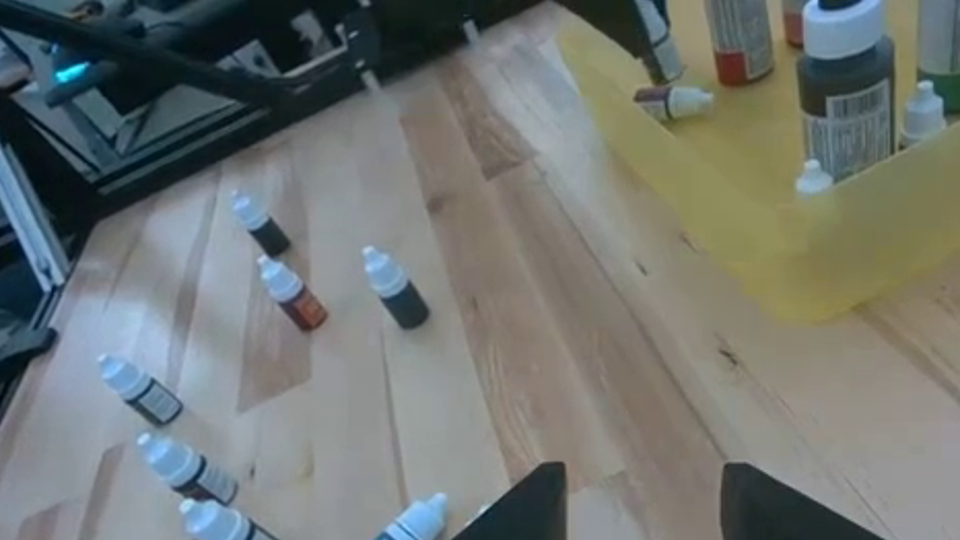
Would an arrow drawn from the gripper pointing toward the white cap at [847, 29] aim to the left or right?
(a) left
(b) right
(b)
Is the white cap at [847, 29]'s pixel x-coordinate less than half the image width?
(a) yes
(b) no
(b)
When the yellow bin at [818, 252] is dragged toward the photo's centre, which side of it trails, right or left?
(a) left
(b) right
(b)
